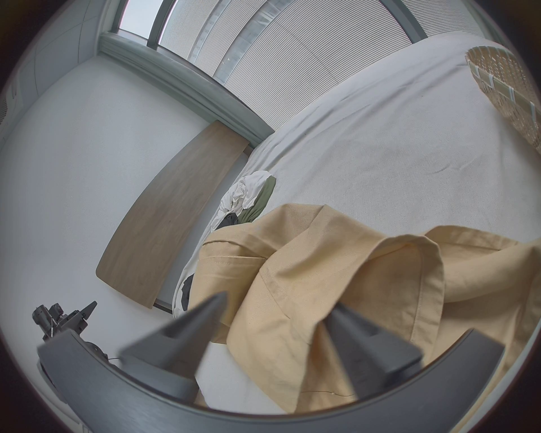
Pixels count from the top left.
Prompt: Using depth, how far is the spot at 193,164 from the spot at 161,279?
Response: 791 mm.

Prompt: Is it the case that the spot at 193,164 lies farther from the camera than the spot at 230,233? Write 1 for yes and 0 for no.
Response: 1

Prompt: When you look at this photo, can you tell me which of the two, the spot at 161,279 or the spot at 270,251, is positioned farther away from the camera that took it?
Response: The spot at 161,279.

Prompt: What's the depth to the spot at 300,194?
Response: 320 mm.

Prompt: The spot at 221,256 vs the spot at 209,92: is the first one farther from the camera? Write 1 for yes and 0 for no.
Response: 0

